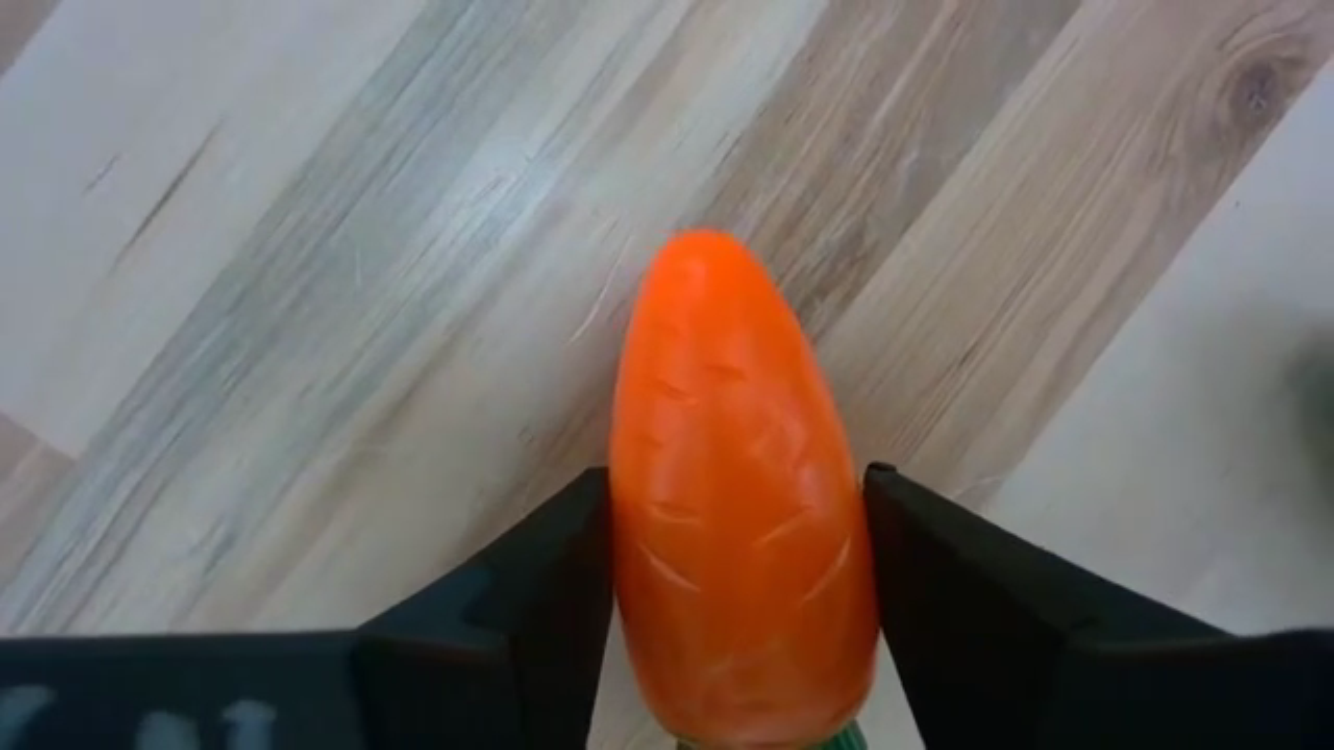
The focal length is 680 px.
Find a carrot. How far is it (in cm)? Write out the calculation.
Position in the image: (738, 519)
Opposite edges: (614, 503), (854, 477)
Apparent size = √((854 − 614)² + (503 − 477)²) = 241 px
Physical size ≈ 3.3 cm
Depth = focal length × physical size / apparent size = 680 × 3.3 / 241 = 9.3 cm
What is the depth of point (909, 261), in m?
0.12
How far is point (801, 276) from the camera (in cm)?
12.1
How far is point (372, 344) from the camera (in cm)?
11.5
